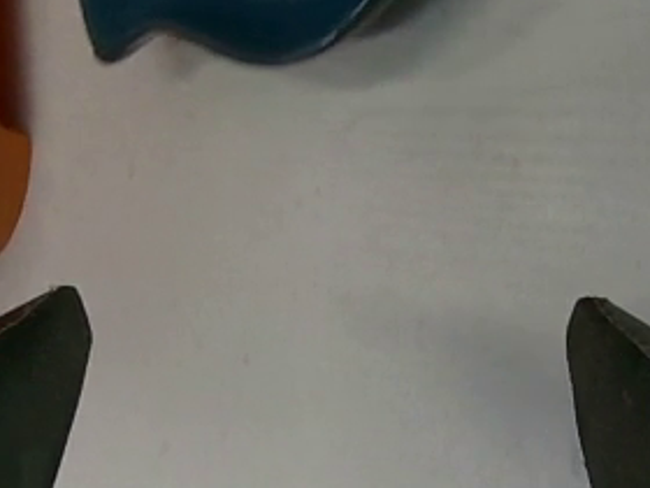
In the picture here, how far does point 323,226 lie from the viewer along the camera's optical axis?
9.94 inches

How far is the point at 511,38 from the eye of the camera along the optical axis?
0.671 ft

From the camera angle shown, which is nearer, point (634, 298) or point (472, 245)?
point (634, 298)

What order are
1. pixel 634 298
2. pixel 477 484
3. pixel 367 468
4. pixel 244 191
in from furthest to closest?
pixel 244 191 > pixel 367 468 > pixel 477 484 > pixel 634 298

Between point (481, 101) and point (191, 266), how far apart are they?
0.13m

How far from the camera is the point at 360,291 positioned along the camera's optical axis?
0.792ft

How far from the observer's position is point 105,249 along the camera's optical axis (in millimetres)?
342

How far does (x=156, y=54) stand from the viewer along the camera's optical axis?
316 millimetres

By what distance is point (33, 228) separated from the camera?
1.270 ft

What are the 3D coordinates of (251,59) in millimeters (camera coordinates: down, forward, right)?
(-46, 226, -18)

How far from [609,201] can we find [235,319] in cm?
13.3

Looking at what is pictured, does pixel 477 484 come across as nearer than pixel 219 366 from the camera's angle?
Yes

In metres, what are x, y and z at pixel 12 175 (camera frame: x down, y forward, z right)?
(-0.029, 0.383, -0.130)

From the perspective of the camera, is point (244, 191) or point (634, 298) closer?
point (634, 298)

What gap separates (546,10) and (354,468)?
127mm

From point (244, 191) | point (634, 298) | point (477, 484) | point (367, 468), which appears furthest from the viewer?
point (244, 191)

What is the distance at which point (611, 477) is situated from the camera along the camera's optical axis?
12.7 cm

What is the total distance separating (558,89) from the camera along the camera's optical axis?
0.20 m

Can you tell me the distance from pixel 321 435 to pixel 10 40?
250 millimetres

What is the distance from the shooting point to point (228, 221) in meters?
0.28

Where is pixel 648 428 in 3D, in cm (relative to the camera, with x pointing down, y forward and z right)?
(2.3, 11.1, 4.0)

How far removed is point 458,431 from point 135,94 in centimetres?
17.7
